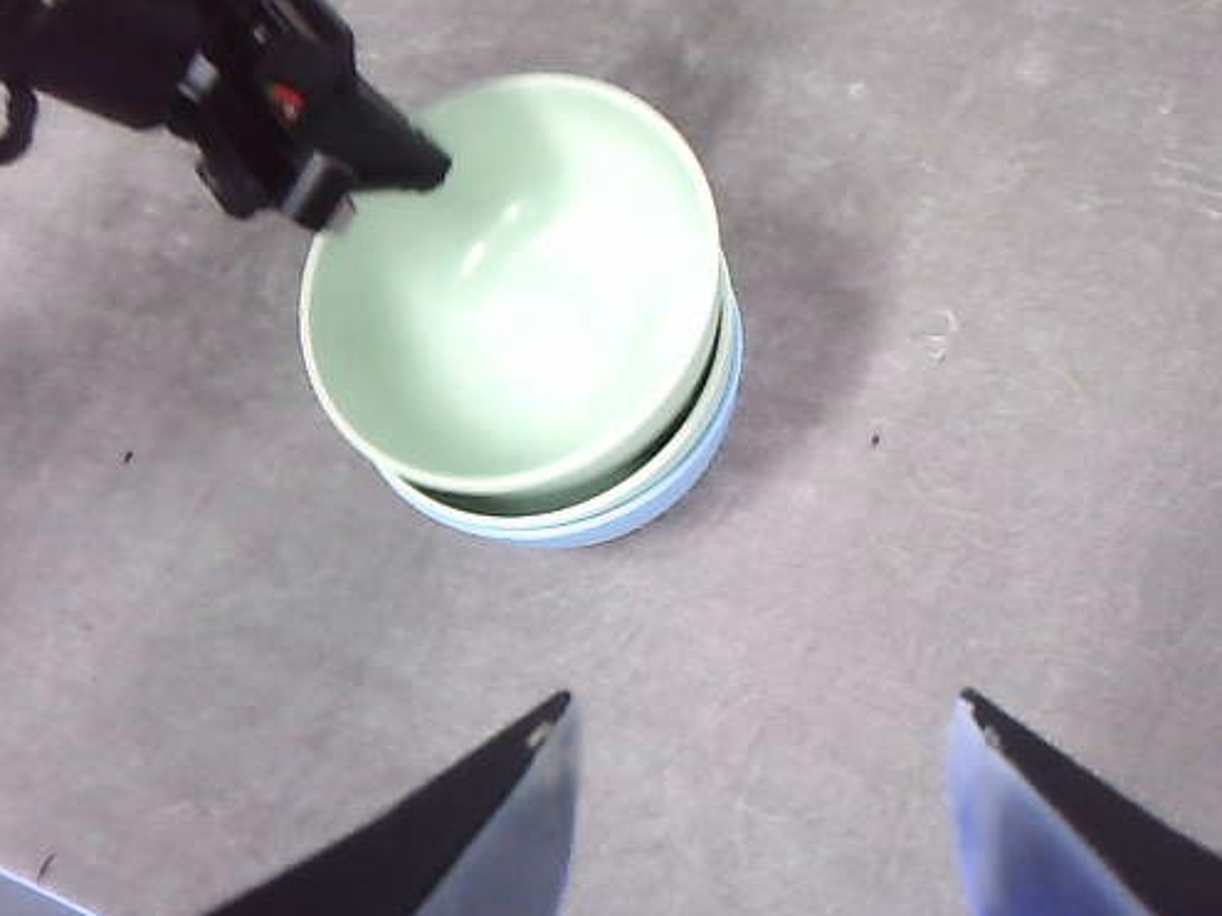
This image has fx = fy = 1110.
Is the top bowl small enough across to fit a 30 cm opening? (Y/N)
Answer:
Y.
Checking: how far is the top bowl from my camera right now (cm)? Round it.
Answer:
39
